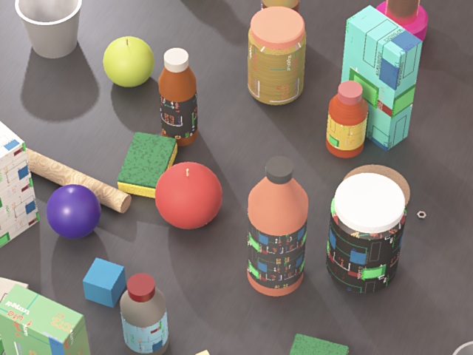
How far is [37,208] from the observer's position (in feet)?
4.923

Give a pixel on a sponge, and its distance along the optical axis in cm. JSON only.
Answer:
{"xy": [146, 163], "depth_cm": 154.7}

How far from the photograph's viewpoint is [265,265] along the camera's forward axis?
1402mm

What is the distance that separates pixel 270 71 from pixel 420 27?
24.6 centimetres

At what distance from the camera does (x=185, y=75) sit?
1518 mm

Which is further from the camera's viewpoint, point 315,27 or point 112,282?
point 315,27

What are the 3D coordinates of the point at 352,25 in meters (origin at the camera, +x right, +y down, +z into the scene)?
(0.143, -0.188, 1.503)

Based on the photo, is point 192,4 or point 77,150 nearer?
point 77,150

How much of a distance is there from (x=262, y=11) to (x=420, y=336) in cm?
47.8

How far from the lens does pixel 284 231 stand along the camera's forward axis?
53.22 inches

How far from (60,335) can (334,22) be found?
75.3 centimetres

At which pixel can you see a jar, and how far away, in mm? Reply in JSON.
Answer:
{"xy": [276, 55], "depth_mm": 1571}

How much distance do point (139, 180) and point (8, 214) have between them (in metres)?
0.171

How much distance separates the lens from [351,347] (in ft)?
4.589

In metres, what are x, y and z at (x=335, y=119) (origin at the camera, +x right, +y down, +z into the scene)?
(0.125, -0.074, 1.542)

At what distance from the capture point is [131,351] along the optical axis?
138.3 cm

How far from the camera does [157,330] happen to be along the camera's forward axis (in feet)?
4.435

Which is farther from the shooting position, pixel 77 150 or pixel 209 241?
pixel 77 150

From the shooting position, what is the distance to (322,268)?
1472 millimetres
